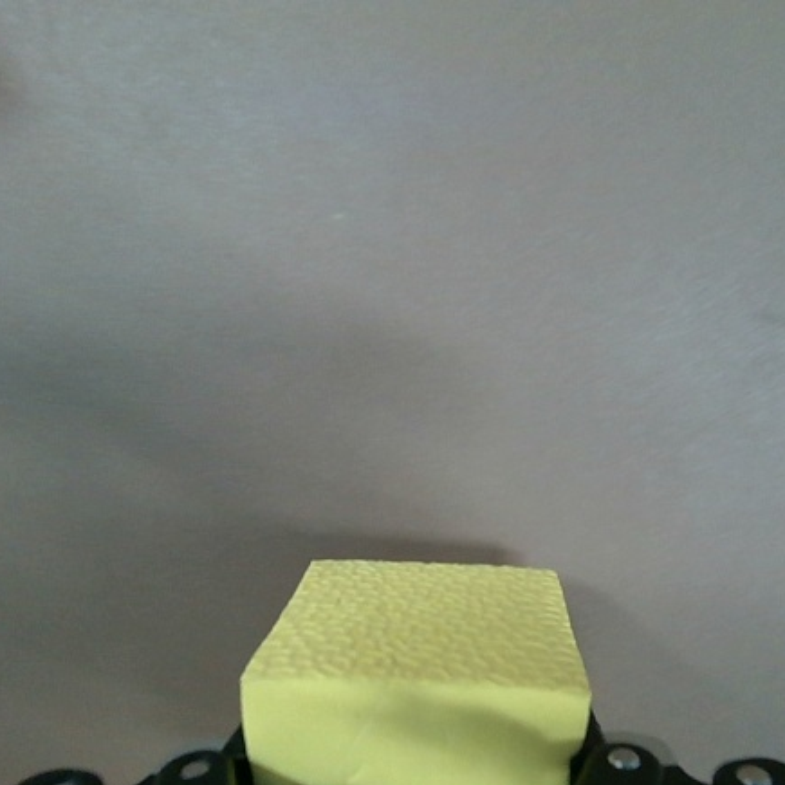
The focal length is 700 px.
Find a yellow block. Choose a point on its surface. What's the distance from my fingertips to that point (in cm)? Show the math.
Where the fingertips would meet: at (427, 690), depth ≈ 16.4 cm
Yellow block: at (415, 695), depth ≈ 11.4 cm
Ahead = object depth − fingertip depth = 11.4 − 16.4 = -5.0 cm
Right of the fingertips ≈ 0.1 cm
Down from the fingertips ≈ -1.7 cm
Distance = √(ahead² + right² + down²) = √((-5.0)² + 0.1² + (-1.7)²) = 5.3 cm
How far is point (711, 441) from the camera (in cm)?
18.7
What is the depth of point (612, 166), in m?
0.18
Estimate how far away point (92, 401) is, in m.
0.19
